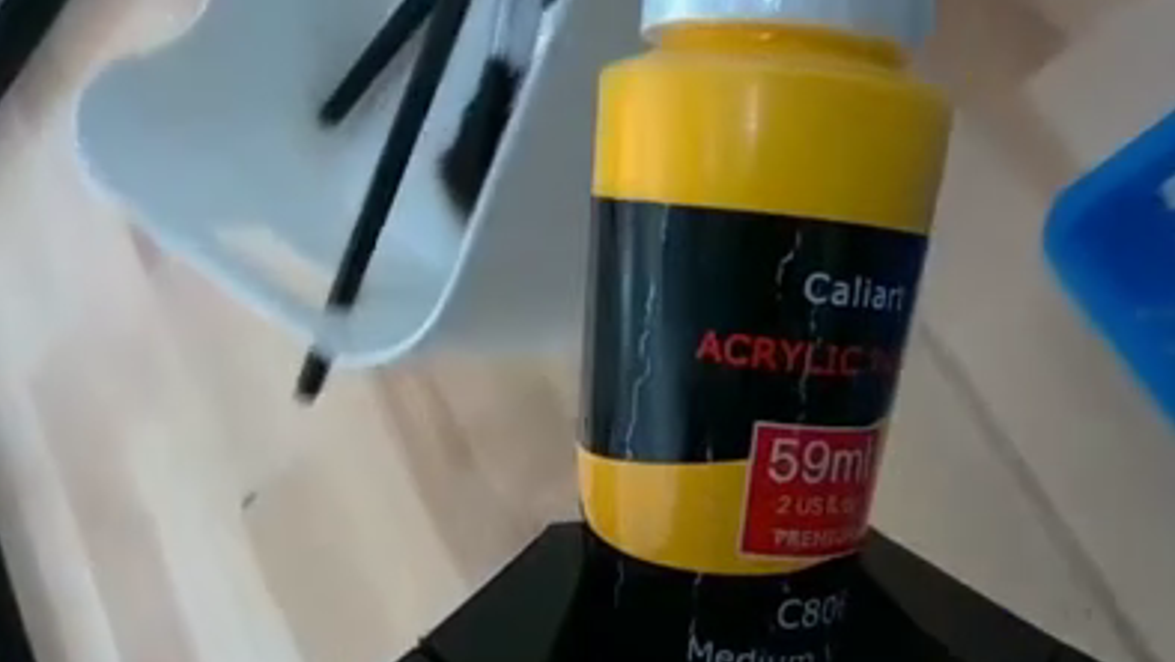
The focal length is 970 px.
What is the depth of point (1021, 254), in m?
0.20
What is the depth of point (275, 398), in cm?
31.9
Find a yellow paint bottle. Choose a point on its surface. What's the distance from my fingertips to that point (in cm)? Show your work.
Where the fingertips would meet: pixel (712, 560), depth: about 11.0 cm
Yellow paint bottle: pixel (770, 144), depth: about 7.6 cm
Forward = object depth - fingertip depth = 7.6 - 11.0 = -3.4 cm
Right of the fingertips: about 0.1 cm
Down from the fingertips: about -3.8 cm
Total distance = sqrt(forward^2 + right^2 + down^2) = sqrt((-3.4)^2 + 0.1^2 + (-3.8)^2) = 5.1 cm
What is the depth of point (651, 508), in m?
0.09
